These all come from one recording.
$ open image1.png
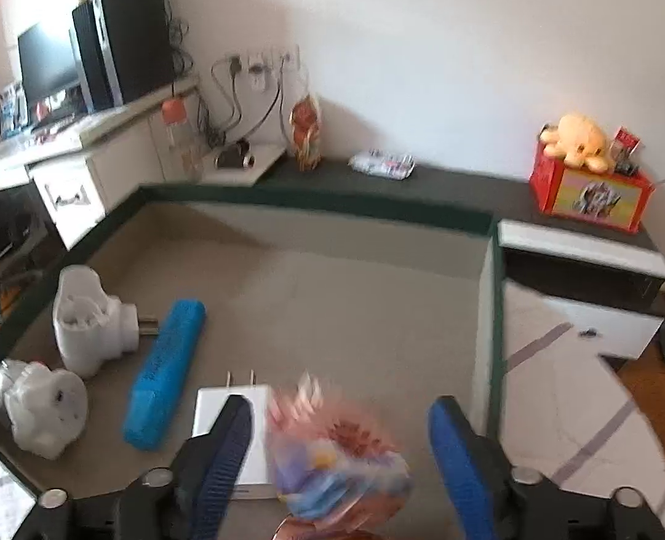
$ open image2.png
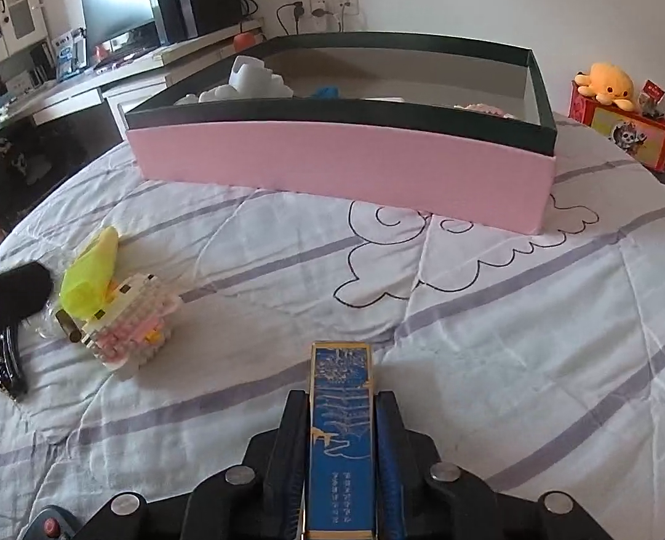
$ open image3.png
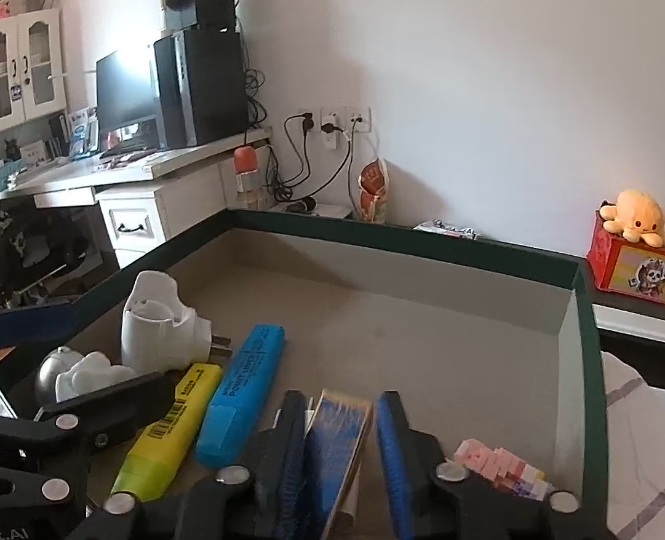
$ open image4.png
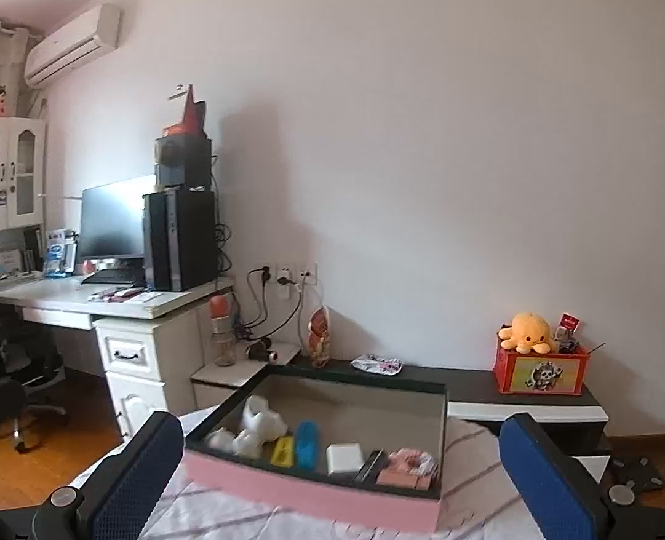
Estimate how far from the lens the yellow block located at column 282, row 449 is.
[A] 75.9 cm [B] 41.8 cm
B
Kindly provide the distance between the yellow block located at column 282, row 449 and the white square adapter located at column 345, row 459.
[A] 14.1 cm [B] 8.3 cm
B
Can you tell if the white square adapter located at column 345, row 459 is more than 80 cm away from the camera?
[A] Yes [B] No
B
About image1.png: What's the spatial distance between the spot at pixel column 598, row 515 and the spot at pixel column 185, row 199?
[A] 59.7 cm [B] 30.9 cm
B
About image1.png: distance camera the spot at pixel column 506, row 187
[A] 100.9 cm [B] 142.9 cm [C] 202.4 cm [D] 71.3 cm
A
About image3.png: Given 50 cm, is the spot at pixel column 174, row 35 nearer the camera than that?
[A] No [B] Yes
A
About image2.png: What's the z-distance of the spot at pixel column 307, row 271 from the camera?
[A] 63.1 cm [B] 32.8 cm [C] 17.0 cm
C
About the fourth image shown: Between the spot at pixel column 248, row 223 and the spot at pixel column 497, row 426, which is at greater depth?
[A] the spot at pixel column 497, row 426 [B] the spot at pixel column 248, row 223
B
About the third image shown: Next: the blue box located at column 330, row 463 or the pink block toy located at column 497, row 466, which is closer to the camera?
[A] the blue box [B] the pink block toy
A
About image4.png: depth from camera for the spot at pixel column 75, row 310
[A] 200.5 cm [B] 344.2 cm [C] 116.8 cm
C
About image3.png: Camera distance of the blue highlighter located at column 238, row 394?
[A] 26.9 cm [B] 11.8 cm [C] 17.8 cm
C
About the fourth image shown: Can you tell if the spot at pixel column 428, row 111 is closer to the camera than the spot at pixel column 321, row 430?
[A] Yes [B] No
B
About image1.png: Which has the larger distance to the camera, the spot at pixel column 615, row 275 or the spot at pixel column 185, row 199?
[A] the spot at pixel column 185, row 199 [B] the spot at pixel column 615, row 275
B
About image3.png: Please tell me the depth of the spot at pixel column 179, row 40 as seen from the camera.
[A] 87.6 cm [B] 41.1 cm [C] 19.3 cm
A
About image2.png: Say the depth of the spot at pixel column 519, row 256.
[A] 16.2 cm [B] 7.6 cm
A
